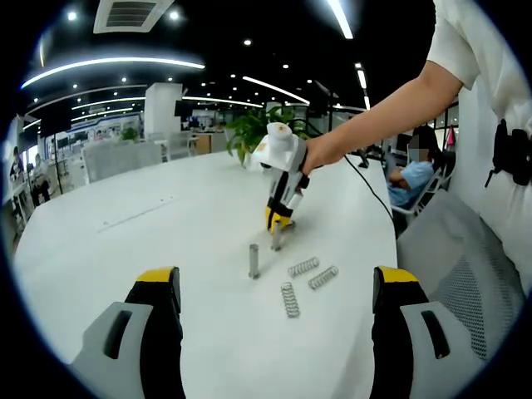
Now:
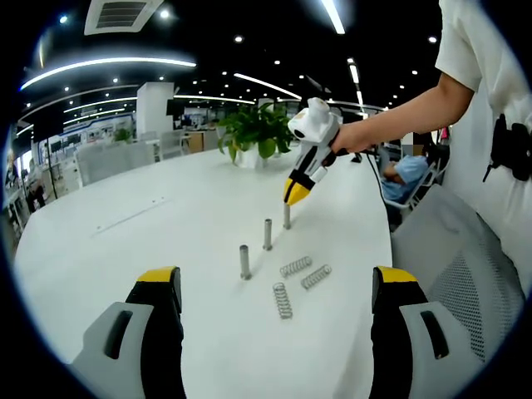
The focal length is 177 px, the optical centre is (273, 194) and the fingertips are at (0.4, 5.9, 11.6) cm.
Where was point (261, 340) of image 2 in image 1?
[267, 338]
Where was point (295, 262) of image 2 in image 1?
[303, 263]
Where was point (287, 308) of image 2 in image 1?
[294, 307]
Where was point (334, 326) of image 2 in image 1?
[339, 326]
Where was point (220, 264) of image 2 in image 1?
[227, 263]
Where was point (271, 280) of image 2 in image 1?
[279, 280]
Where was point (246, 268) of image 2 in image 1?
[255, 267]
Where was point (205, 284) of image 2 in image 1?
[211, 283]
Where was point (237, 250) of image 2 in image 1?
[245, 249]
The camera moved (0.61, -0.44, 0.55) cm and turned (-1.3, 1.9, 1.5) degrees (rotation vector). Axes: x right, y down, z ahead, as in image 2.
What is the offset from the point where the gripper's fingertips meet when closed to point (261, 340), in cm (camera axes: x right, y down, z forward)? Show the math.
In image 1: (267, 338)
Lens distortion: too large to triangulate
Depth ≈ 14.7 cm
Right of the camera ≈ -1.3 cm
Down from the camera ≈ 16.4 cm
From the fingertips = (right, down, depth) - fingertips = (-1.3, 16.4, 14.7) - (0.4, 5.9, 11.6) = (-1.7, 10.5, 3.1) cm
Would the fingertips close on that exact spot? no
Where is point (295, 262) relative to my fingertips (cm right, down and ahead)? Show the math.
In image 1: (303, 263)
Lens distortion: small
With the camera's turn undone = (303, 263) rotated by (1.3, -1.9, -1.5) degrees = (298, 257)
Disparity in y = 257 - 262 = -5 px, too small to triangulate
Depth ≈ 27.2 cm
Right of the camera ≈ 3.6 cm
Down from the camera ≈ 11.1 cm
From the fingertips = (right, down, depth) - fingertips = (3.6, 11.1, 27.2) - (0.4, 5.9, 11.6) = (3.2, 5.2, 15.6) cm
Would the fingertips close on that exact spot? no
